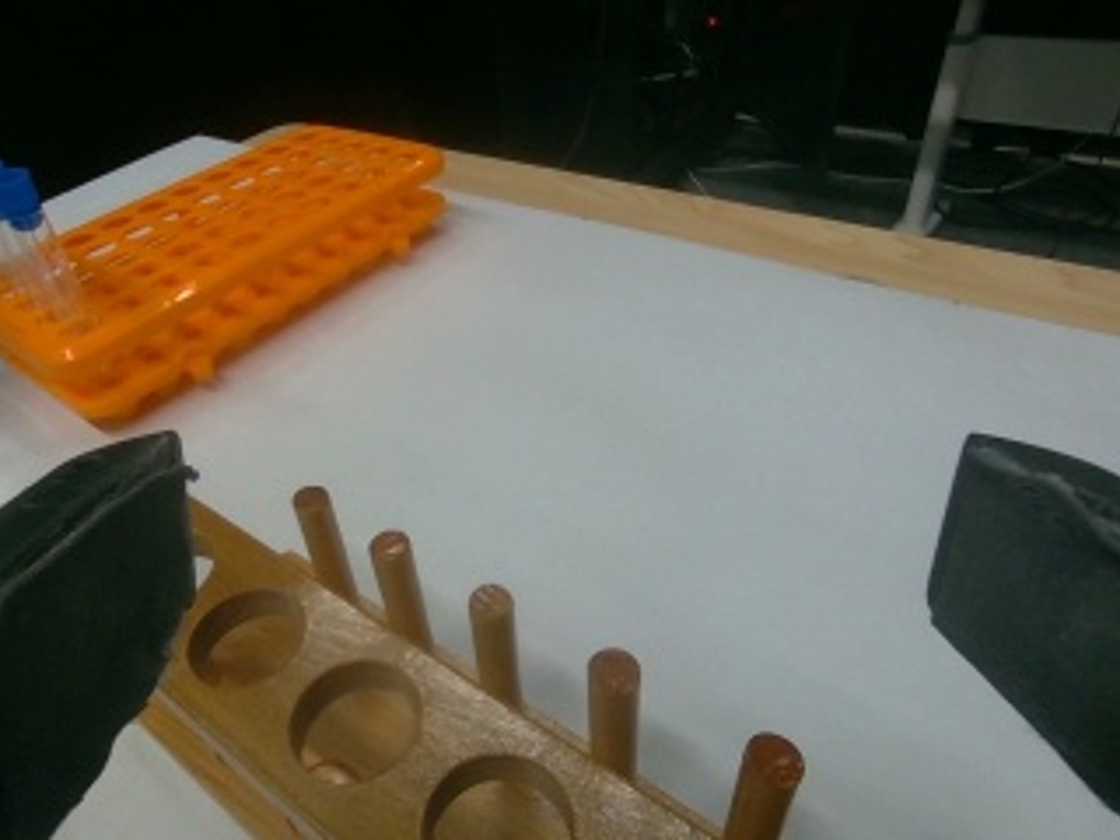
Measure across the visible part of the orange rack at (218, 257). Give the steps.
True span: about 23.8 cm
Opposite edges: (13, 363), (439, 167)
Span in pixels = sqrt((439 - 13)^2 + (363 - 167)^2) = 469 px
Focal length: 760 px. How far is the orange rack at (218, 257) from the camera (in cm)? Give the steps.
Depth = focal length * true span / span in pixels = 760 * 23.8 / 469 = 38.6 cm
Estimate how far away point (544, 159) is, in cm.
163.4
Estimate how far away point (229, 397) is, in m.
0.357
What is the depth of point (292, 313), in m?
0.408
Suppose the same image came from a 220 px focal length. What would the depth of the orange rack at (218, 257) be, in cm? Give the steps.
Depth = focal length * true span / span in pixels = 220 * 23.8 / 469 = 11.2 cm
